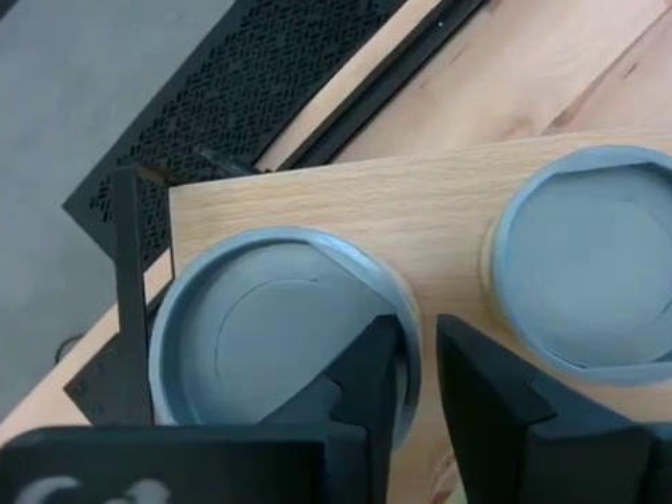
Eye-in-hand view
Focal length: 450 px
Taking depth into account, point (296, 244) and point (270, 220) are 0.081 m apart.
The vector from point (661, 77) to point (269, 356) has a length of 0.336 m.
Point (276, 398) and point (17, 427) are 0.359 m apart.
